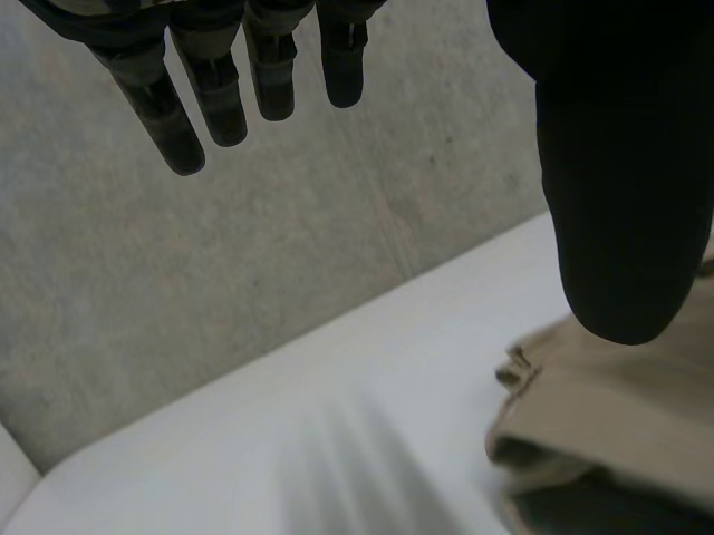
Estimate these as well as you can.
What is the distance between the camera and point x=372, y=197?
roughly 63.7 centimetres
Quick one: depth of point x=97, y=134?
roughly 53.7 centimetres
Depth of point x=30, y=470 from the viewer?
roughly 54.8 centimetres
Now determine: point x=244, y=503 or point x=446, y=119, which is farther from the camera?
point x=446, y=119
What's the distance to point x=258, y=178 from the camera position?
roughly 59.3 centimetres
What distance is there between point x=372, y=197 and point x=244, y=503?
roughly 42.6 centimetres
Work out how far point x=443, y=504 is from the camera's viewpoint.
roughly 26.4 centimetres
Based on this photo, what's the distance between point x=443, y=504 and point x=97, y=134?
roughly 55.8 centimetres
